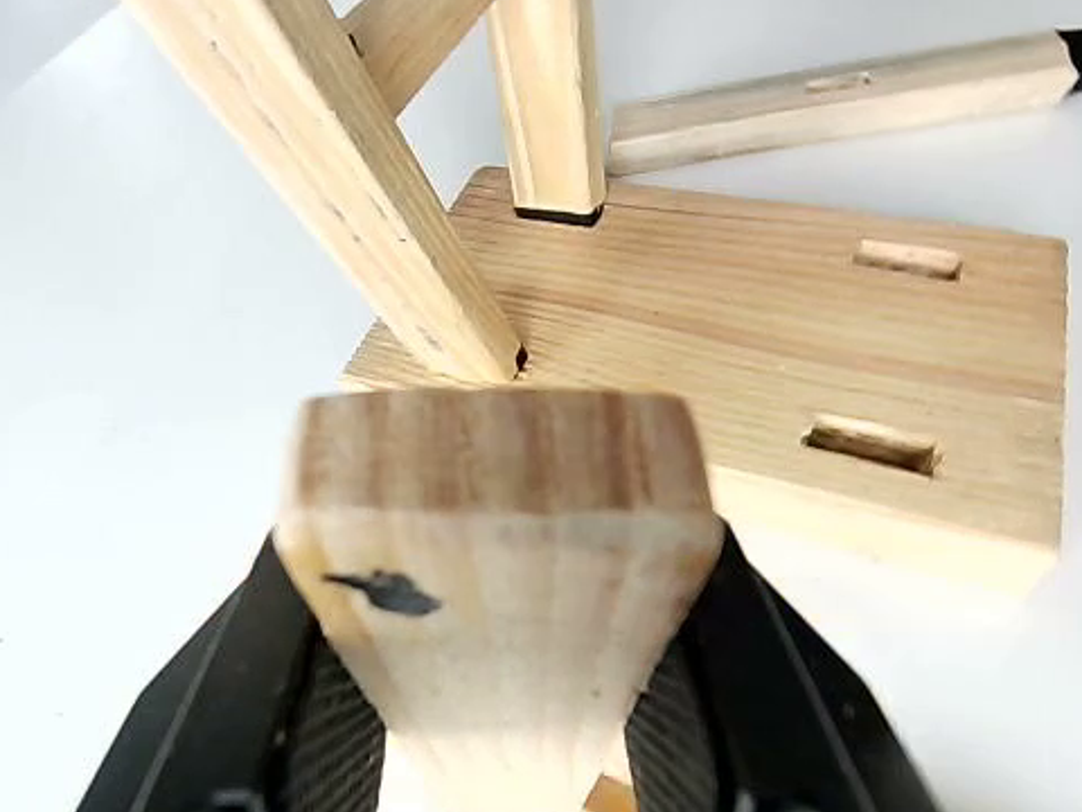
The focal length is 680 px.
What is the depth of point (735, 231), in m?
0.253
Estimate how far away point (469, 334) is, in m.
0.215
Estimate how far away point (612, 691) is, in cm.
7.2
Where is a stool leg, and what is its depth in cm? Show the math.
Position in the image: (542, 30)
Opposite edges: (490, 40), (591, 32)
Apparent span = √((591 − 490)² + (40 − 32)²) = 101 px
True span ≈ 3.4 cm
Depth = focal length × true span / apparent span = 680 × 3.4 / 101 = 22.9 cm
